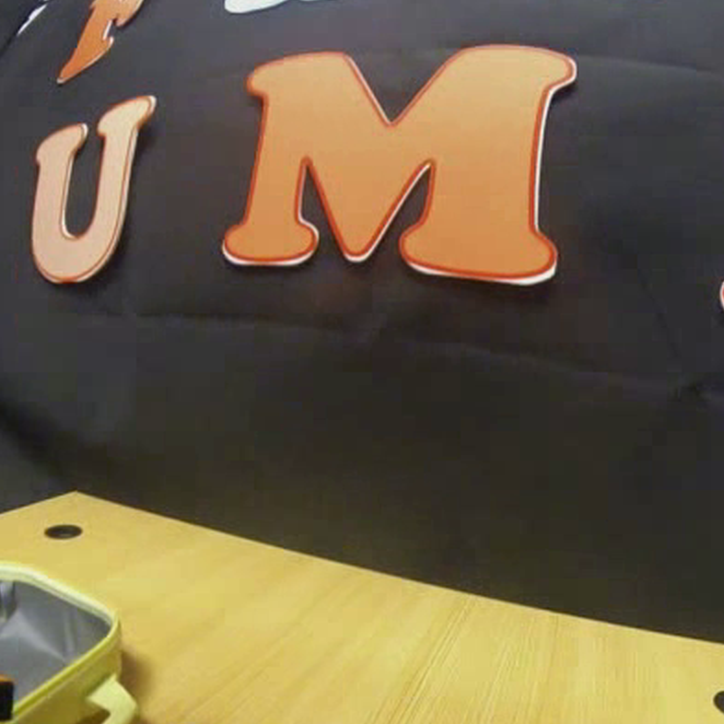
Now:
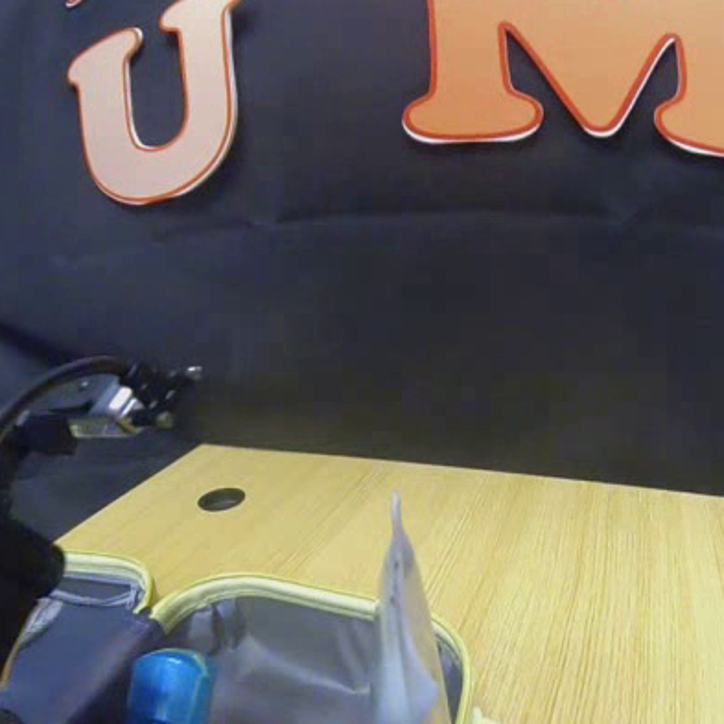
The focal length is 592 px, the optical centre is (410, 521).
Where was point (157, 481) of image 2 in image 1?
[25, 510]
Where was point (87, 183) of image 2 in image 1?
[27, 254]
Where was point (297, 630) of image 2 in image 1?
[46, 613]
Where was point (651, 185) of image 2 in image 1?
[393, 302]
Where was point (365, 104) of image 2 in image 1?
[206, 222]
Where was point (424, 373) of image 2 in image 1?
[217, 450]
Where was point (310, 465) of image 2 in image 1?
[136, 516]
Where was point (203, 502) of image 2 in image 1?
[49, 530]
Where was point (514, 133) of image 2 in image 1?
[294, 258]
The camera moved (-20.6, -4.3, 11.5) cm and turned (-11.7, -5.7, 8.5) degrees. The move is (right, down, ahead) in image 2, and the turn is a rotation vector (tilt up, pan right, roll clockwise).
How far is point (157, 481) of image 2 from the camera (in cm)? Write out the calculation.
In image 1: (25, 510)
Lens distortion: too large to triangulate
Depth by eye ≈ 70.4 cm
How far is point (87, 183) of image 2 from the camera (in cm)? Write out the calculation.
In image 1: (27, 254)
Lens distortion: too large to triangulate
Depth by eye ≈ 51.9 cm
